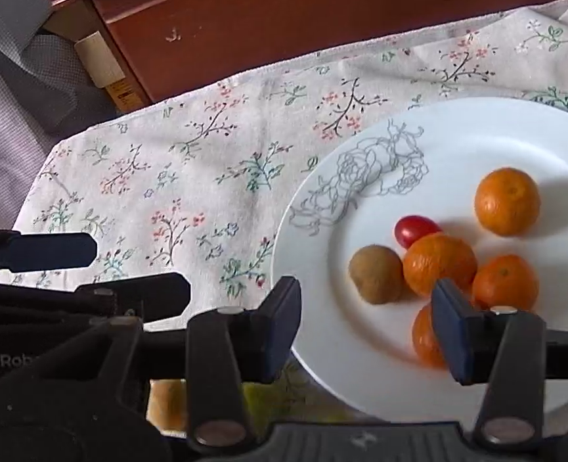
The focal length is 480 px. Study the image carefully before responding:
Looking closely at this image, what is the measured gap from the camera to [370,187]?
28.6 centimetres

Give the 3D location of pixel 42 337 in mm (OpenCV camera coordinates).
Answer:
(-77, 35, 138)

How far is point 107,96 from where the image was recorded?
2.081 ft

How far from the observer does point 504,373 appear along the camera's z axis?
0.070 metres

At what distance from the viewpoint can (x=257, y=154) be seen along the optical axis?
35.6 cm

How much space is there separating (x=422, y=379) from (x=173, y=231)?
0.207m

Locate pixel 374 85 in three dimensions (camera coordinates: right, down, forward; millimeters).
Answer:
(64, -104, 336)

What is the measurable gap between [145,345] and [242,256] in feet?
0.692

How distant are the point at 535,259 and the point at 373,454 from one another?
0.196 m

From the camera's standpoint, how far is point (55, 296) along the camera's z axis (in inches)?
6.21

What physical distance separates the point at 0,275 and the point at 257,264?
0.261 m

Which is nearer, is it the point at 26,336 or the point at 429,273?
the point at 26,336

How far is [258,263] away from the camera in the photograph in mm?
295

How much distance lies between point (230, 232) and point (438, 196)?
13.3cm

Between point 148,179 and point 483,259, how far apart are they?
273 mm

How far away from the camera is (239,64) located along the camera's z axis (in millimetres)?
407

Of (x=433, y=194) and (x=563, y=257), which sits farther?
(x=433, y=194)

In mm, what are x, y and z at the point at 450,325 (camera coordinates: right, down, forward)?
(37, 22, 105)

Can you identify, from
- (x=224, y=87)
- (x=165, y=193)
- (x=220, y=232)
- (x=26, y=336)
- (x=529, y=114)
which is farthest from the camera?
(x=224, y=87)

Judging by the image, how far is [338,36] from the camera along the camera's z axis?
0.373 metres

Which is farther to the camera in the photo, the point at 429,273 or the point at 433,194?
the point at 433,194

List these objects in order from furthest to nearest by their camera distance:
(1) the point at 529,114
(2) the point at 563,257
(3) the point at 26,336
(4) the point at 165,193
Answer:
(4) the point at 165,193
(1) the point at 529,114
(2) the point at 563,257
(3) the point at 26,336

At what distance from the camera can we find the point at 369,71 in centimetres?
35.2
